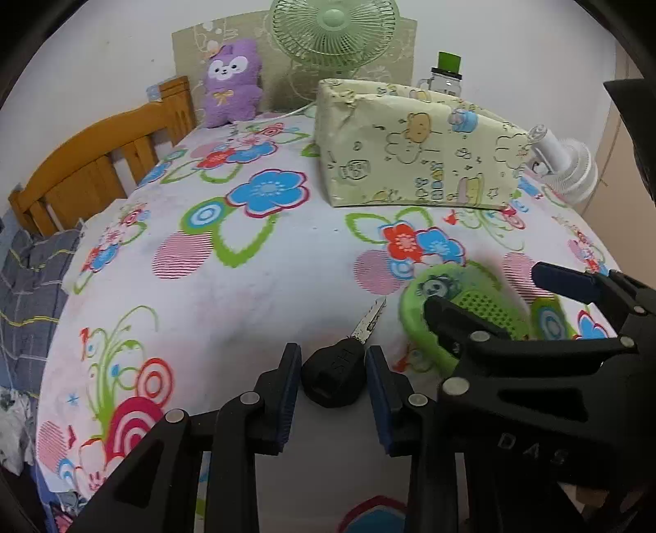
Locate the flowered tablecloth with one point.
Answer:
(245,287)

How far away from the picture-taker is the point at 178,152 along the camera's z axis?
33.8 cm

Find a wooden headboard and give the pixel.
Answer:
(94, 163)

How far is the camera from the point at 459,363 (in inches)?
2.87

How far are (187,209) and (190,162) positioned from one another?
5.78 inches

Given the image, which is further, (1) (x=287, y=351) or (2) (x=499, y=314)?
(2) (x=499, y=314)

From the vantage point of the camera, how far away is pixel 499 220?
0.213 meters

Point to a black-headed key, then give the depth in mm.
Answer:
(334,379), 112 mm

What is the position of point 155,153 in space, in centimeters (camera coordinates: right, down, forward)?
(-47.8, -36.5, 49.3)

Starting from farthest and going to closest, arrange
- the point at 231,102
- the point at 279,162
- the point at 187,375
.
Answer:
the point at 231,102, the point at 279,162, the point at 187,375

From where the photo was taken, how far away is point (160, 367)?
11.8cm

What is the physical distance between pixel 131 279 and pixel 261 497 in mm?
183

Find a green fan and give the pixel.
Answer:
(334,29)

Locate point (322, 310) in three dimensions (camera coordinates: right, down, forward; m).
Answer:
(-0.005, 0.014, 0.147)

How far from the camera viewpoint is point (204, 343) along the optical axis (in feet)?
0.427

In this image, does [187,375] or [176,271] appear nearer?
[187,375]

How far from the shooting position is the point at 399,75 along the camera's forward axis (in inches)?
17.97

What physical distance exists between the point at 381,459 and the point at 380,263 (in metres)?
0.121

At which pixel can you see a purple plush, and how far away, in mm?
(231, 82), 355 mm

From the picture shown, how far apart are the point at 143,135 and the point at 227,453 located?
28.84 inches

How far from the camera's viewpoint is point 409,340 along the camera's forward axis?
0.439 ft

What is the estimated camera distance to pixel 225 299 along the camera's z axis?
0.150m
